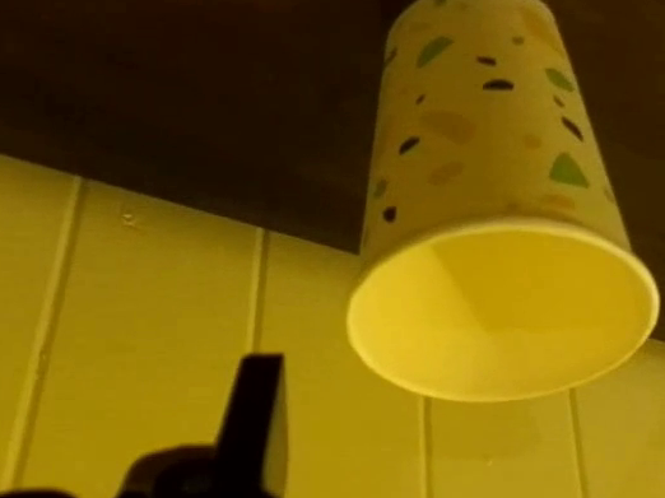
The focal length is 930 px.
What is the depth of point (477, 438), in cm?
42.9
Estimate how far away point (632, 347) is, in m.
0.268
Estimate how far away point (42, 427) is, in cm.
34.6
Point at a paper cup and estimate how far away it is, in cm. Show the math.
Position in the image: (505, 303)
Edges: (393, 27), (534, 395)
Span in pixels = √((534 − 393)² + (395 − 27)²) = 394 px
Real span ≈ 12.6 cm
Distance = focal length × real span / span in pixels = 930 × 12.6 / 394 = 29.7 cm
